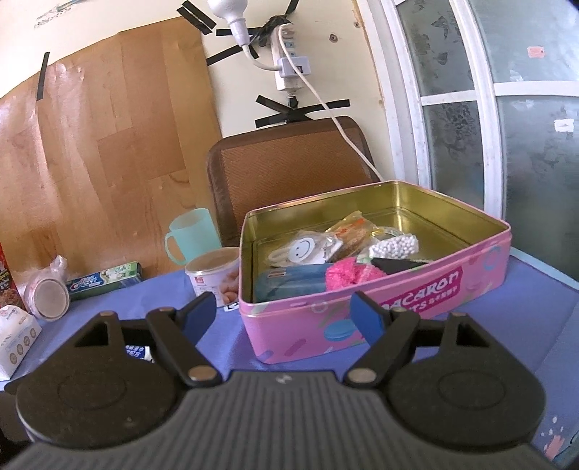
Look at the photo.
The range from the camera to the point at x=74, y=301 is 43.2 centimeters.
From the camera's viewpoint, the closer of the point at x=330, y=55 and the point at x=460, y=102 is the point at x=460, y=102.
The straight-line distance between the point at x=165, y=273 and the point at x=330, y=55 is 61.7 centimeters.
